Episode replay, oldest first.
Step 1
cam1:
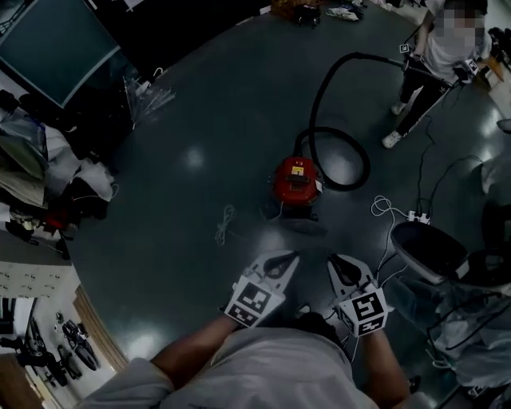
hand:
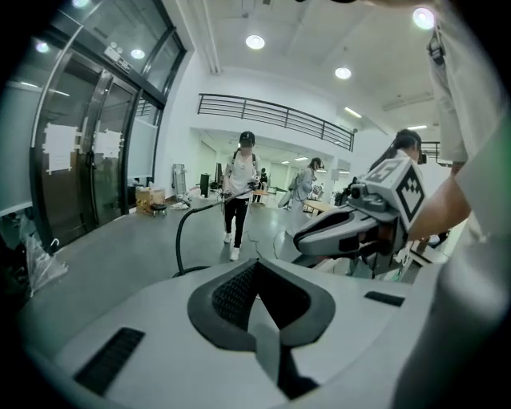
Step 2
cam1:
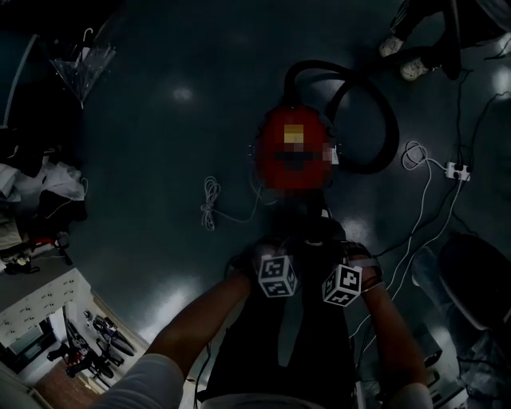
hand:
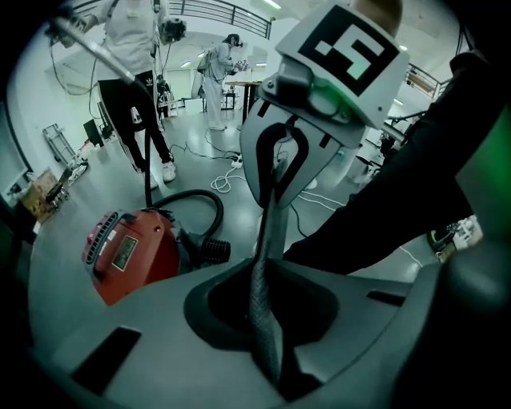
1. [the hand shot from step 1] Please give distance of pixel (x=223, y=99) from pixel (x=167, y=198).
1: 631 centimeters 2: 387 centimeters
2
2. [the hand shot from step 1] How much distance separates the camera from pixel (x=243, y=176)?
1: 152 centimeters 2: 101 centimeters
1
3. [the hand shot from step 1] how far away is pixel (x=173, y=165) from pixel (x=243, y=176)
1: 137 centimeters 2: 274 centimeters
2
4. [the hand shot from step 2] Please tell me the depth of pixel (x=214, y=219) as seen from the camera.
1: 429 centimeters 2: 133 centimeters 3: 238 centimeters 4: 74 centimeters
4
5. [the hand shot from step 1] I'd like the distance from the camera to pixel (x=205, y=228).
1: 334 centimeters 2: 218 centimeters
2
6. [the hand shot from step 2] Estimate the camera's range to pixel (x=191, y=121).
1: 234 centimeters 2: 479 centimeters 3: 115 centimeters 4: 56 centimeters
1
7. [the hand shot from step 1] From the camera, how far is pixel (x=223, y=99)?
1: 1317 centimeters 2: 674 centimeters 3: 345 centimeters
3
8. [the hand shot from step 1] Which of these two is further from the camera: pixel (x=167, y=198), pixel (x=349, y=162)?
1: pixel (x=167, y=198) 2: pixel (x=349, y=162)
2
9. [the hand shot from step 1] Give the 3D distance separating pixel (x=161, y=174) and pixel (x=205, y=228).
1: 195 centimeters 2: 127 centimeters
1
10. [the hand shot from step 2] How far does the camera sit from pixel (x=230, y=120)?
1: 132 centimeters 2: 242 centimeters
2
